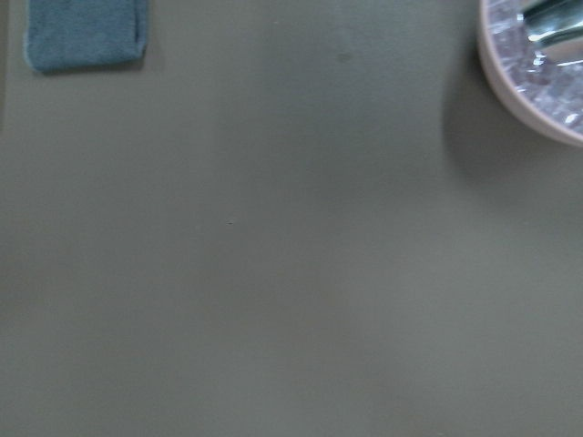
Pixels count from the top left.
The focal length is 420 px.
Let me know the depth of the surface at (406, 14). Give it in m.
0.384 m
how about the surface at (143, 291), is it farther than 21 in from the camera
No
